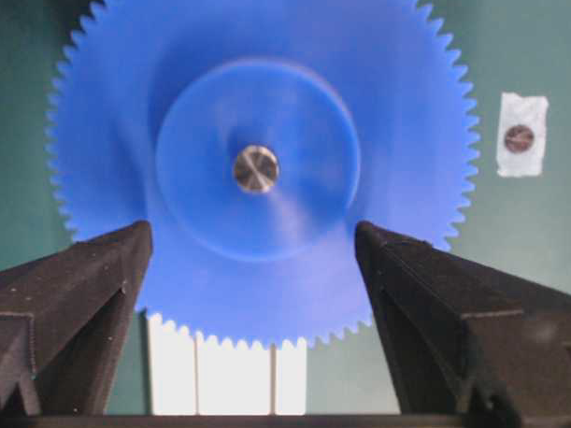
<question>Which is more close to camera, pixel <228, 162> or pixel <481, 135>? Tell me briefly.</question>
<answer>It looks like pixel <228, 162> is nearer.</answer>
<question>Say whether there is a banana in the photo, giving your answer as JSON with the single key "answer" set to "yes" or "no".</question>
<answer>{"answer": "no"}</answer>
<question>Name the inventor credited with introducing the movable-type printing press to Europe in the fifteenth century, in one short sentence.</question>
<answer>Johannes Gutenberg is credited with introducing it.</answer>
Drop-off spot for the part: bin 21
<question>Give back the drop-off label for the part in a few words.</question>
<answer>Bin 21</answer>
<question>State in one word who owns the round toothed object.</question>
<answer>Unknown</answer>
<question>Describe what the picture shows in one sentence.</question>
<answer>A blue toothed wheel with a raised round hub and a metal pin at its center sits over a green surface, with two dark gripper fingers reaching in from the bottom corners.</answer>
